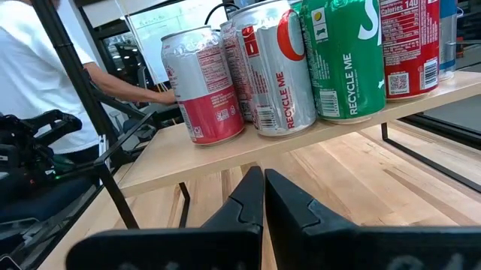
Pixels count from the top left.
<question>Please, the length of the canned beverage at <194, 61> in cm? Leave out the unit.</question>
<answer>11.7</answer>
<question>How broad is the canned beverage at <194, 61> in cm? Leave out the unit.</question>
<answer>6.0</answer>
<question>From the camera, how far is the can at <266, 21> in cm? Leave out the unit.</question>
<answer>19.9</answer>
